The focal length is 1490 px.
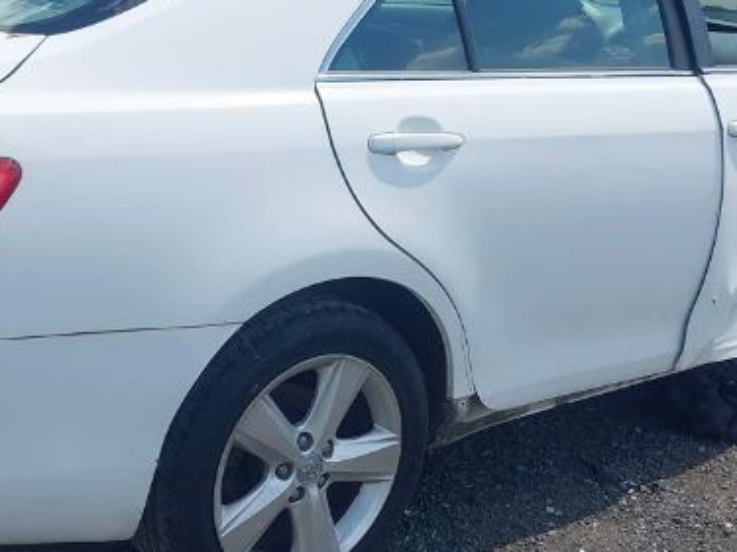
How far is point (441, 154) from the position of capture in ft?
11.3

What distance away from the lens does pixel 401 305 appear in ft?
11.5

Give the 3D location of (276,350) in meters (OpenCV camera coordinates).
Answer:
(-0.20, 0.16, 3.17)

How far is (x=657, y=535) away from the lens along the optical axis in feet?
13.4

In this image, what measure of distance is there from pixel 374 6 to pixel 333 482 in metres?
1.11

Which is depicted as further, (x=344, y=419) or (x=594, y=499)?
(x=594, y=499)

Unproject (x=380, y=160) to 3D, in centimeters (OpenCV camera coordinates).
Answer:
(3, -26, 332)

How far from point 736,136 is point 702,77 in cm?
19

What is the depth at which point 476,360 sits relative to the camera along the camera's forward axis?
3.65 metres

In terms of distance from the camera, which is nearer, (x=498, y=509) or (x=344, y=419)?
(x=344, y=419)

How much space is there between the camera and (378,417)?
3.53 meters

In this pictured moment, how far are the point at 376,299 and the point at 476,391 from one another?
1.33ft

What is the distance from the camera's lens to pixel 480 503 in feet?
13.7

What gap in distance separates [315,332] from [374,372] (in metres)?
0.26

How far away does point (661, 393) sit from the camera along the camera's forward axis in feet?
16.5

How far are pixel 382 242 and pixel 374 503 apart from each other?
0.68m

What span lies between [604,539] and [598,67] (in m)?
1.26

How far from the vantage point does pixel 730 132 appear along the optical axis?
13.5 ft

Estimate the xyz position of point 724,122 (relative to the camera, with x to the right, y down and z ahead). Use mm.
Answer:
(966, -416, 4122)

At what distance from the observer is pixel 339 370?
3.37 meters
